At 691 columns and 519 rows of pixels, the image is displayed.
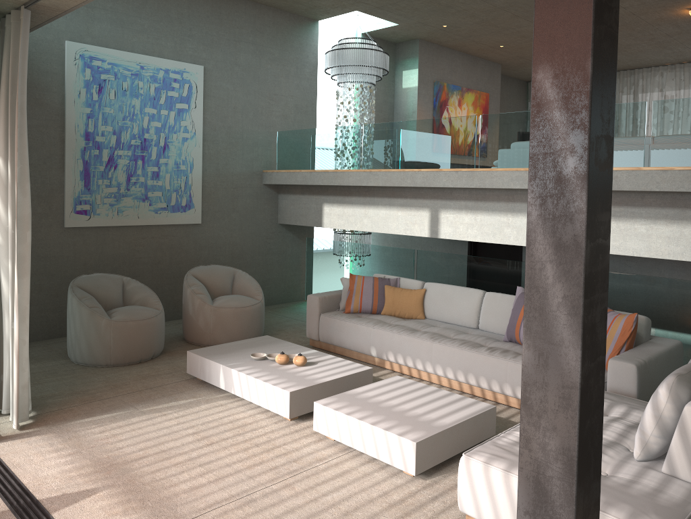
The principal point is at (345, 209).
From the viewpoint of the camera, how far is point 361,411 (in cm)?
400

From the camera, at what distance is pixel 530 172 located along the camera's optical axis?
3.99ft

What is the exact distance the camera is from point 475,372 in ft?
16.4

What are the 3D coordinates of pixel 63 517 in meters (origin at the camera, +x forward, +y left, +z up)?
(3.08, 1.46, -1.59)

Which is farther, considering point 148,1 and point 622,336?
point 148,1

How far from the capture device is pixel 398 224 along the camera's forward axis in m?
7.15

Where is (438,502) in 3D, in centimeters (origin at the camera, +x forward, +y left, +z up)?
(332, -52, -163)

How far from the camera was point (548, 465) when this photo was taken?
1193 millimetres

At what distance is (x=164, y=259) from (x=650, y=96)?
9.81m

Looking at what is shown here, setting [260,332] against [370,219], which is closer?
[260,332]

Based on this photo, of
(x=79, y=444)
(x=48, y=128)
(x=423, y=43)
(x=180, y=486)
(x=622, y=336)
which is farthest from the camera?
(x=423, y=43)

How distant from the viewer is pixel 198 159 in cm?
776

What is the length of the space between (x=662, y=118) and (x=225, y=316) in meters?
4.60

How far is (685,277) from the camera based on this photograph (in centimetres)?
646

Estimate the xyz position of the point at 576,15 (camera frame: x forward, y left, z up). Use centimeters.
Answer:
(115, -44, 37)

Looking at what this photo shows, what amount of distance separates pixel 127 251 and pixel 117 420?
3.13 m

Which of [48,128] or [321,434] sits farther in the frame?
[48,128]

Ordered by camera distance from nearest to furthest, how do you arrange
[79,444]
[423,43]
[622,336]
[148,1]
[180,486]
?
[180,486] < [79,444] < [622,336] < [148,1] < [423,43]

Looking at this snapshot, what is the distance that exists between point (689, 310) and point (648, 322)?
88cm

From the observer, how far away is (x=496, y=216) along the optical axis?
621 cm

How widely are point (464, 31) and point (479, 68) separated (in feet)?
6.51

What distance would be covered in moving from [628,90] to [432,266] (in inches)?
289

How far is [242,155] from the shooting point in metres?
8.28
